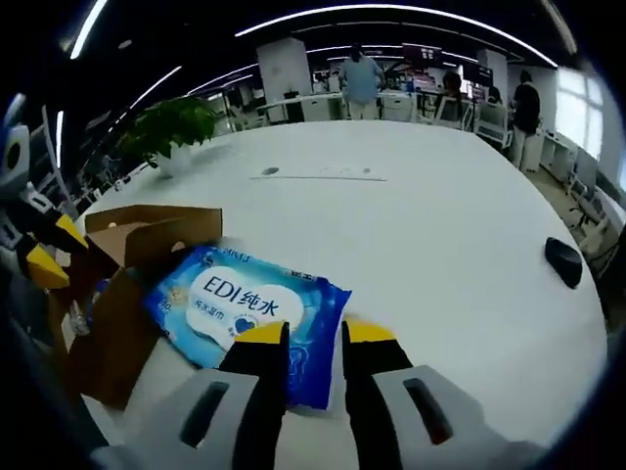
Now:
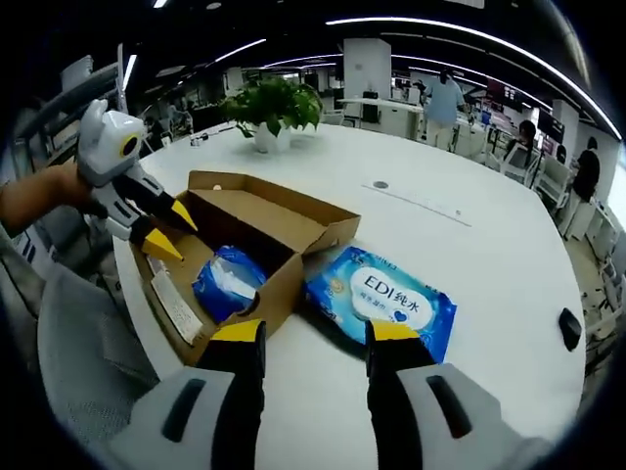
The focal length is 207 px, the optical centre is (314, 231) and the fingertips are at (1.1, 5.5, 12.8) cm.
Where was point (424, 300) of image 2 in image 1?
[291, 294]
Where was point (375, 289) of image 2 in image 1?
[214, 293]
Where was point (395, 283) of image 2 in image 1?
[247, 279]
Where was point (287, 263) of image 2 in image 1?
[109, 282]
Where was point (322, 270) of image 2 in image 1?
[160, 282]
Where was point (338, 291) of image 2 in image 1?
[179, 302]
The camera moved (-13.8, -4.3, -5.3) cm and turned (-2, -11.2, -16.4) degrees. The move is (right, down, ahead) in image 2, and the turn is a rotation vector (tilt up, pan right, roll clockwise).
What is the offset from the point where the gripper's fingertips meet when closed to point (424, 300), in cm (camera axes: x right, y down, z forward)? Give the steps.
In image 1: (291, 294)
Lens distortion: too large to triangulate
Estimated depth ≈ 22.0 cm
Right of the camera ≈ 13.8 cm
Down from the camera ≈ 8.6 cm
Offset = (right, down, depth) - fingertips = (13.8, 8.6, 22.0) - (1.1, 5.5, 12.8) = (12.7, 3.1, 9.2) cm
Between the fingers? no
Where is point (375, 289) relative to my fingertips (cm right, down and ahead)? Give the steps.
In image 1: (214, 293)
Lens distortion: too large to triangulate
Estimated depth ≈ 23.0 cm
Right of the camera ≈ 7.2 cm
Down from the camera ≈ 6.9 cm
Offset = (right, down, depth) - fingertips = (7.2, 6.9, 23.0) - (1.1, 5.5, 12.8) = (6.1, 1.4, 10.2) cm
Between the fingers? no
